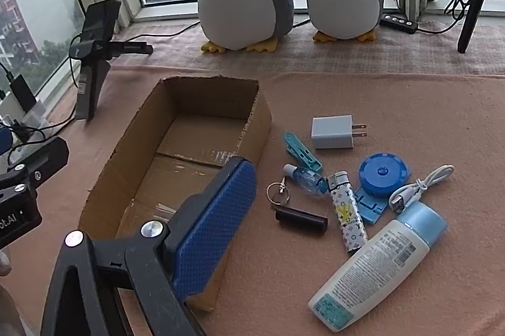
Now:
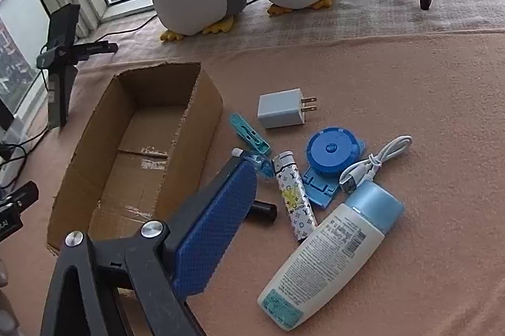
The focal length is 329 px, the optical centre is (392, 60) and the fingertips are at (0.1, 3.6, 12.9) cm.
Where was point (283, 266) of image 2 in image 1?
[337, 273]
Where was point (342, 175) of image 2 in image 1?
[393, 195]
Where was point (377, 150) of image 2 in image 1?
[423, 176]
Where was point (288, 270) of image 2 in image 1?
[342, 276]
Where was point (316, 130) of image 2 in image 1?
[367, 154]
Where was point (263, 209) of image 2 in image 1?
[316, 222]
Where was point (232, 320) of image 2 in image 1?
[277, 322]
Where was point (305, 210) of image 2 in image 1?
[358, 224]
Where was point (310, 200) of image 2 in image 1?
[361, 215]
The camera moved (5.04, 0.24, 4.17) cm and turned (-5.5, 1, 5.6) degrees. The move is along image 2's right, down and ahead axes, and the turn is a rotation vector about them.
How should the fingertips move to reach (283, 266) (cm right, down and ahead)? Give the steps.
In image 1: (337, 273)
Lens distortion: too large to triangulate
Depth by eye ~ 20.7 cm
Right of the camera ~ -8.4 cm
Down from the camera ~ 16.0 cm
Offset = (right, down, depth) - fingertips = (-8.4, 16.0, 20.7) - (0.1, 3.6, 12.9) = (-8.5, 12.4, 7.8) cm
Is that point where the fingertips would close? no
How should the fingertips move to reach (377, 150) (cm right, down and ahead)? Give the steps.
In image 1: (423, 176)
Lens distortion: small
Without the rotation = (423, 176) rotated by (5.5, -1, -5.6) degrees = (426, 138)
Disparity in x = 426 - 377 = 49 px
Pixels from centre = 426 - 392 = 34 px
Depth = (focal length * move right - pixels from centre * move ahead) / disparity = (329 * 5.04 - 34 * 4.17) / 49 = (1658.16 - 141.78) / 49 = 1516.38 / 49 = 30.9 cm
Right of the camera ~ -1.5 cm
Down from the camera ~ 8.7 cm
Offset = (right, down, depth) - fingertips = (-1.5, 8.7, 30.9) - (0.1, 3.6, 12.9) = (-1.6, 5.1, 18.0) cm
Is that point where the fingertips would close? no
